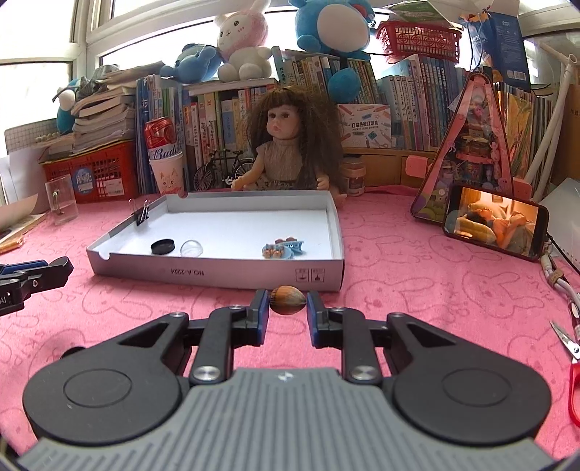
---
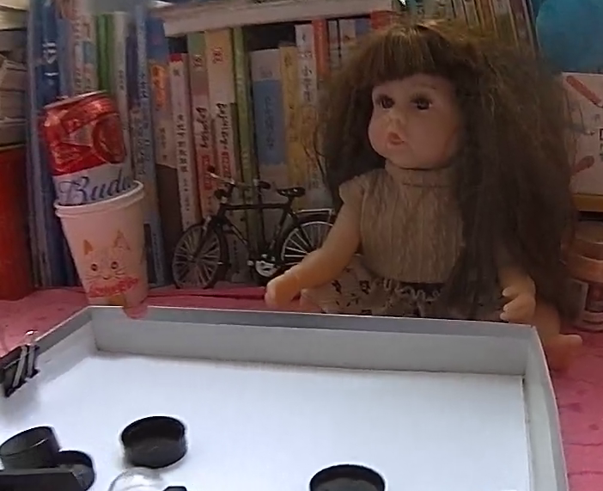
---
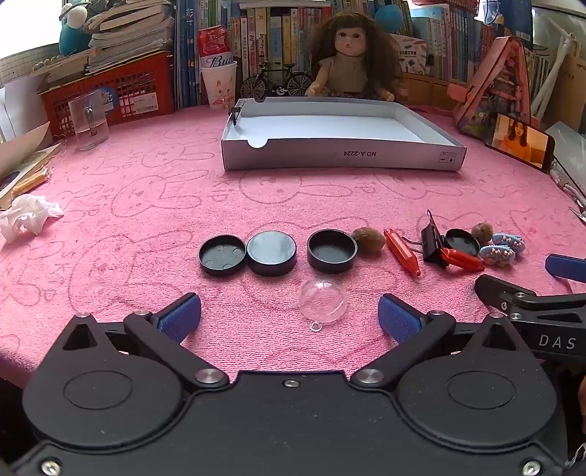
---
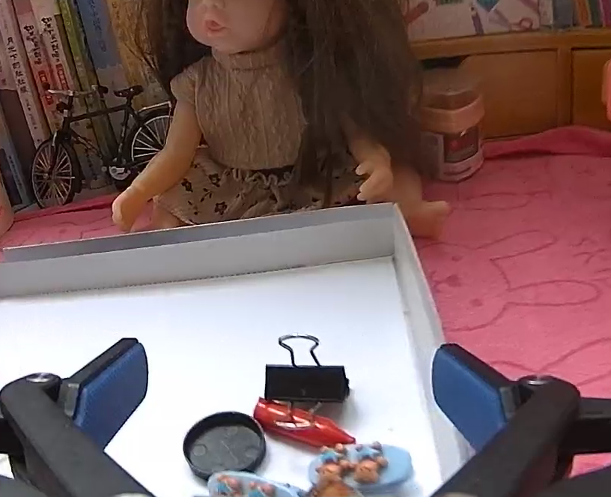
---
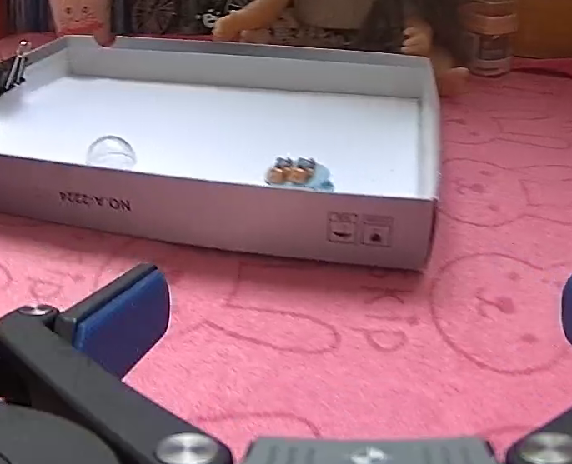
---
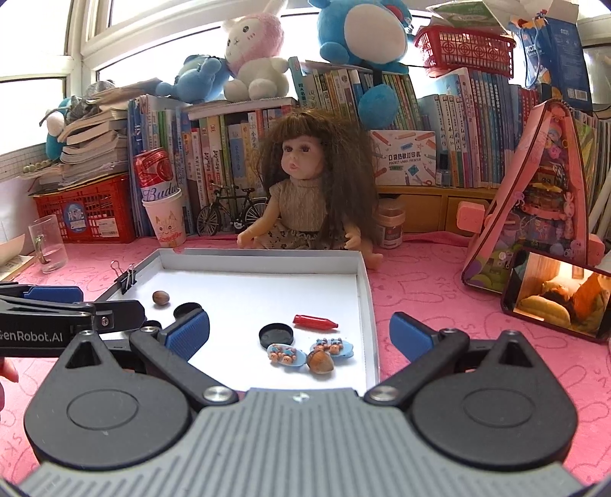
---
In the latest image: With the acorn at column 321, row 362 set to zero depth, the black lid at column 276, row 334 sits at 4.9 cm.
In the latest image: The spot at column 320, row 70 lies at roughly 47.6 cm from the camera.
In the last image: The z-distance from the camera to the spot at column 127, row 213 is 53.2 cm.
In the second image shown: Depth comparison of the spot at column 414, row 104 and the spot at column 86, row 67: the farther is the spot at column 86, row 67.
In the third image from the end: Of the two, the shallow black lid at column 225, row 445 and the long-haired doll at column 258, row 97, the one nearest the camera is the shallow black lid.
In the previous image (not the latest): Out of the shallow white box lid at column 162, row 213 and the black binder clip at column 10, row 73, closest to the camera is the shallow white box lid.
